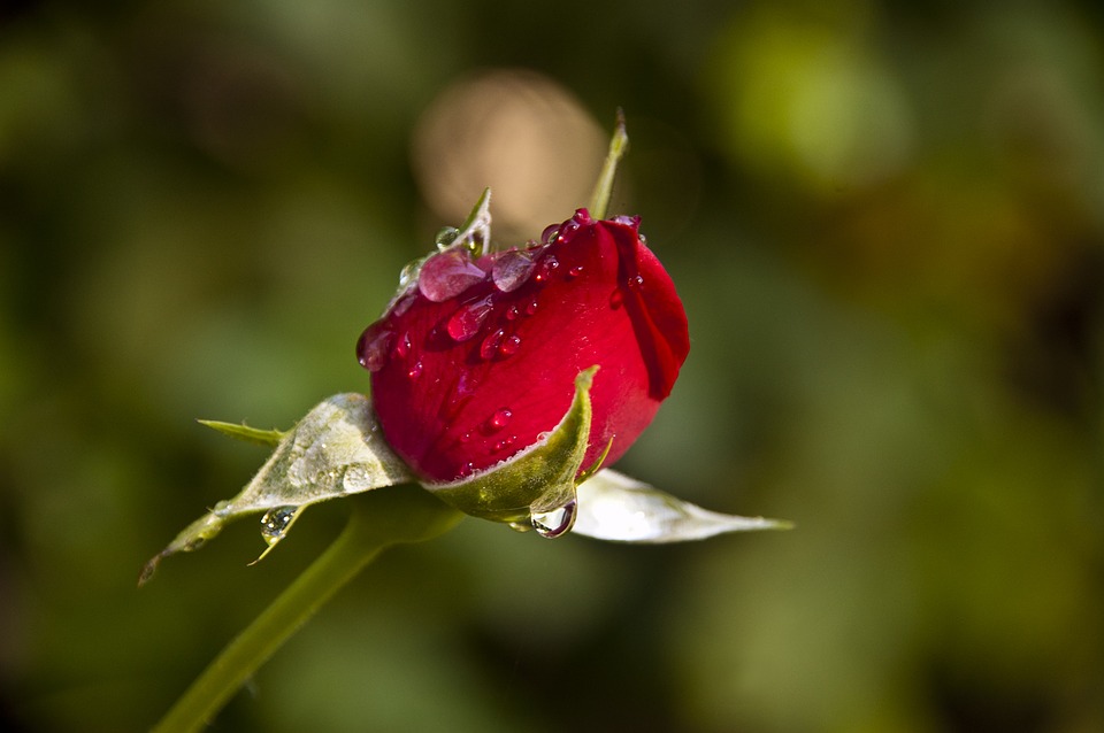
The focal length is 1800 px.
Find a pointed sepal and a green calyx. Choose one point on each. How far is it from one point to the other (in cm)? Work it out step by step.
Pointed sepal: at (651, 515), depth ≈ 16.6 cm
Green calyx: at (531, 471), depth ≈ 15.2 cm
Offset in the image plane ≈ 1.2 cm
Depth offset = 16.6 − 15.2 = 1.4 cm
Straight-line distance = √(offset in the image plane² + depth offset²) = √(1.2² + 1.4²) = 1.8 cm
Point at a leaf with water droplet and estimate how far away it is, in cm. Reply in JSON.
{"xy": [305, 470], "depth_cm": 15.3}
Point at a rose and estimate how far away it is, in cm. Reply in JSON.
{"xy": [524, 347], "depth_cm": 15.3}
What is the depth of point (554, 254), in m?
0.150
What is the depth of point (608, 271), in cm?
15.0
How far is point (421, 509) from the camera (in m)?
0.163
